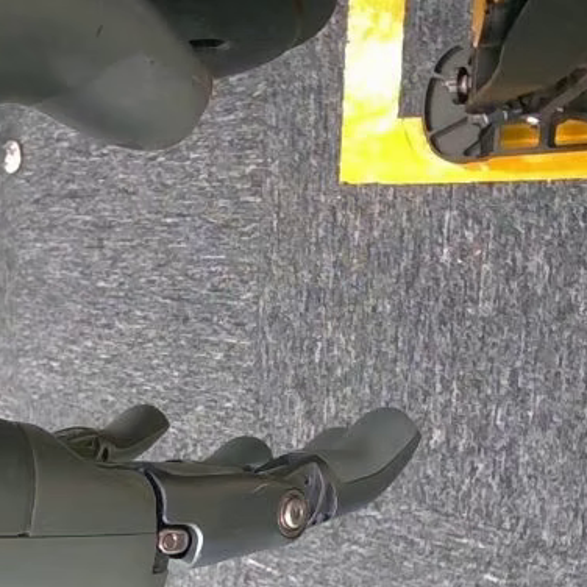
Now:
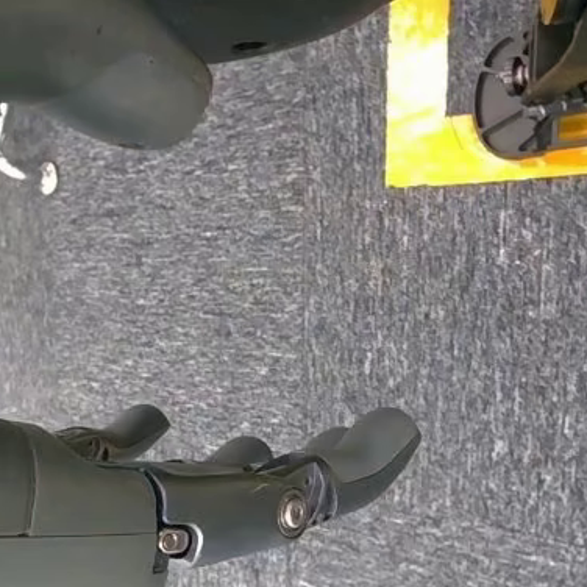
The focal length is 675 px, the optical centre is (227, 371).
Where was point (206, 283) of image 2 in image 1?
[166, 268]
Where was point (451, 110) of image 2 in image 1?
[403, 111]
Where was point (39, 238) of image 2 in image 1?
[2, 216]
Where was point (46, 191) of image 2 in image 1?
[9, 169]
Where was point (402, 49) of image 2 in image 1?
[359, 49]
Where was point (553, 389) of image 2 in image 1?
[487, 382]
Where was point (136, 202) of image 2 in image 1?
[99, 185]
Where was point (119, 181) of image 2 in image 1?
[83, 164]
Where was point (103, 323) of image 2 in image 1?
[64, 304]
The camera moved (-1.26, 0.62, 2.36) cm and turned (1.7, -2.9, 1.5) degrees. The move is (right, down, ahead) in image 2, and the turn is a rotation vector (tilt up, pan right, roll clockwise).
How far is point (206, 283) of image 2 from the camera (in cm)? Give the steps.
Same point in image 1: (166, 268)
Lens distortion: small
With the camera's turn undone = (166, 268) rotated by (-1.7, 2.9, -1.5) degrees = (198, 290)
Shift in x = 198 − 206 = -8 px, too small to triangulate
Estimated depth ≈ 87.2 cm
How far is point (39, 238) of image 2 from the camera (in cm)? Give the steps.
Same point in image 1: (2, 216)
Lens distortion: small
With the camera's turn undone = (2, 216) rotated by (-1.7, 2.9, -1.5) degrees = (37, 245)
Shift in y = 245 − 238 = 7 px, too small to triangulate
Estimated depth ≈ 112.5 cm
